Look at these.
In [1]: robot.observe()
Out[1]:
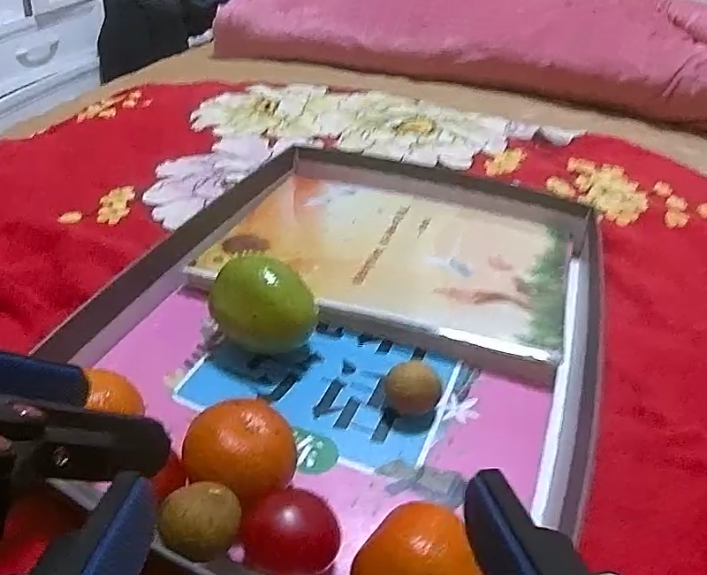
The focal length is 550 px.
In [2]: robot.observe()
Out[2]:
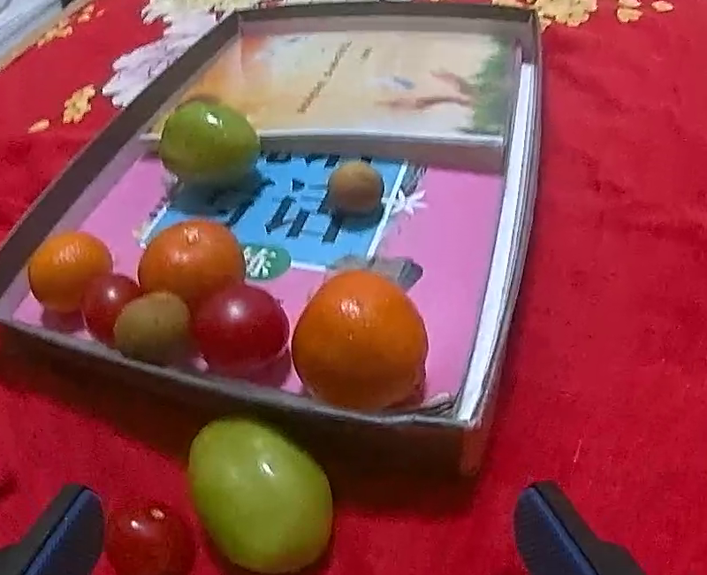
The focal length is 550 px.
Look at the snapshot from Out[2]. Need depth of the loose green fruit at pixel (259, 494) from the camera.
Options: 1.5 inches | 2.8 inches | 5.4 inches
5.4 inches
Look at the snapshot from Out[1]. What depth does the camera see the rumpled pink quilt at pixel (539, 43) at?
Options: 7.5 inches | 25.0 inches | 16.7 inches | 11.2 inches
25.0 inches
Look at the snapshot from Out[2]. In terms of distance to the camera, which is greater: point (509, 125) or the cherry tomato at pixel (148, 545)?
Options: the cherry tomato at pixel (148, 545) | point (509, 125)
point (509, 125)
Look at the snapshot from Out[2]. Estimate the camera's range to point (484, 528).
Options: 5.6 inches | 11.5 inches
5.6 inches
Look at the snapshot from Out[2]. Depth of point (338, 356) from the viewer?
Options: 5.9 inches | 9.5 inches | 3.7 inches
5.9 inches
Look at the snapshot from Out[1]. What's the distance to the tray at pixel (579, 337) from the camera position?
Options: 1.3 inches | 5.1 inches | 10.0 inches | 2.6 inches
10.0 inches
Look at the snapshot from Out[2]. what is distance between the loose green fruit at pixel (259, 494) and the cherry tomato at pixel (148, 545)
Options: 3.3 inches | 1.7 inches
1.7 inches
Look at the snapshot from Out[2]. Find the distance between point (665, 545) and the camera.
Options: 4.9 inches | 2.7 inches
4.9 inches
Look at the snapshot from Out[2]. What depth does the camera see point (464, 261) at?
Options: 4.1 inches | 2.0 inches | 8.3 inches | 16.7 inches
8.3 inches
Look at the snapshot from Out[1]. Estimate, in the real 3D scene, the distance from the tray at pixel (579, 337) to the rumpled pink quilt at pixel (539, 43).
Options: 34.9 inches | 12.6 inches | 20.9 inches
20.9 inches
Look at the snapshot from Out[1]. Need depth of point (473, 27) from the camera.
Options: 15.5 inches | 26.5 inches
26.5 inches
